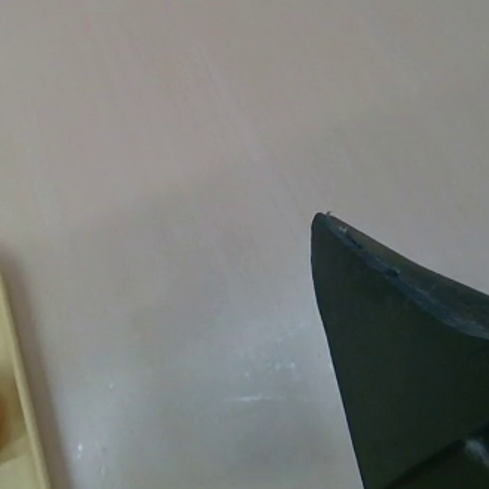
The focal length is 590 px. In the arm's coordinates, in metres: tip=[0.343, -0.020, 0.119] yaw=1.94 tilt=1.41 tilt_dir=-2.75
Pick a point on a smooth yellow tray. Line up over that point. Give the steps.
Smooth yellow tray: at (12, 485)
Spot straight below the gripper: (183, 332)
Offset right in the picture ≈ -0.062 m
Offset up in the picture ≈ -0.053 m
Picture right, in the arm's axes = (cos(yaw), sin(yaw)) = (cos(1.94), sin(1.94)) = (-0.361, 0.933)
Picture up, in the arm's axes = (-sin(yaw), cos(yaw)) = (-0.933, -0.361)
Move = offset right × picture right + offset up × picture up = -0.062 × (-0.361, 0.933) + (-0.053) × (-0.933, -0.361) = (0.072, -0.039) m
New position = tip + move = (0.343, -0.020) + (0.072, -0.039) = (0.415, -0.059) m
Distance to move = √(0.072² + (-0.039)²) = 0.082 m
Lined up to begin with (within 0.02 m)? 0.082 ≥ 0.02, so no
